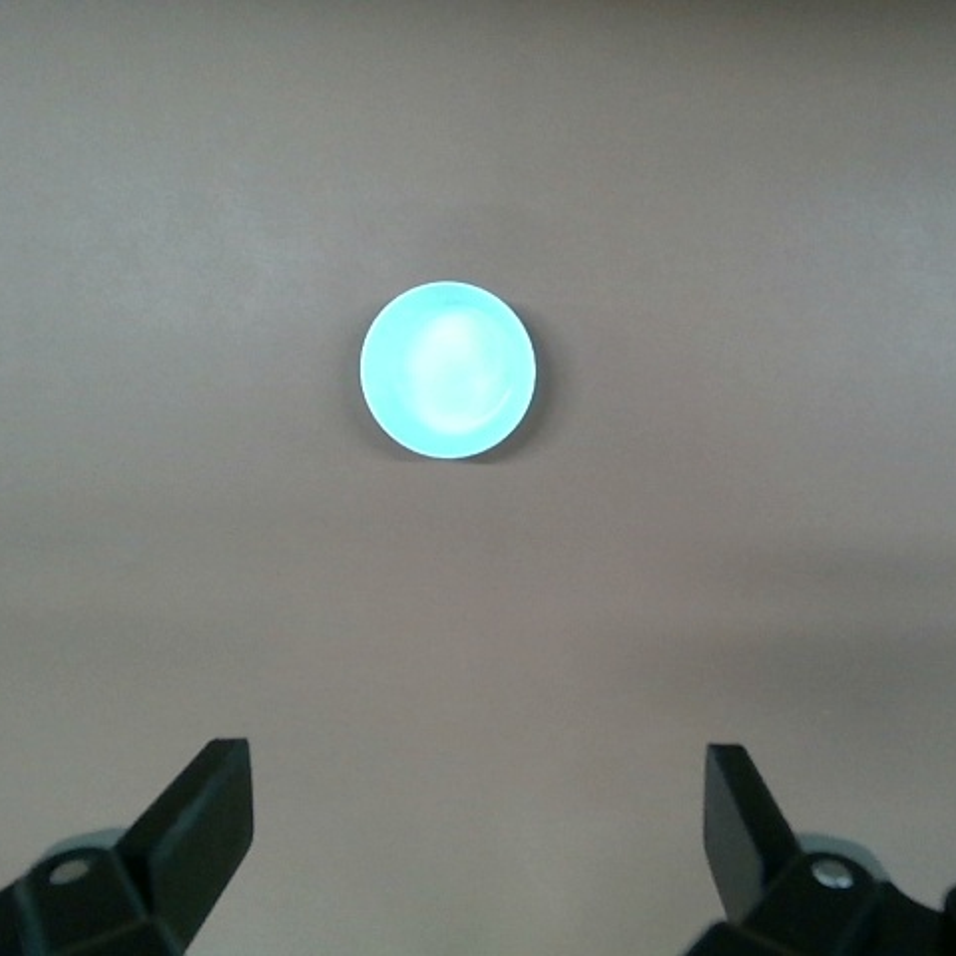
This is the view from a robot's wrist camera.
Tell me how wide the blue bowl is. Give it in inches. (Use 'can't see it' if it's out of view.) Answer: 4.8
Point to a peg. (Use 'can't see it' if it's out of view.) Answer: can't see it
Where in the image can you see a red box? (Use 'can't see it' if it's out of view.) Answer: can't see it
